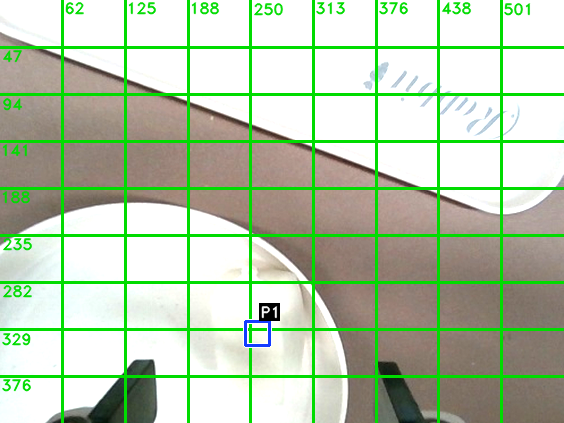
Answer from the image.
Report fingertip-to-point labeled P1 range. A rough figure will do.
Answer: 0.04 m
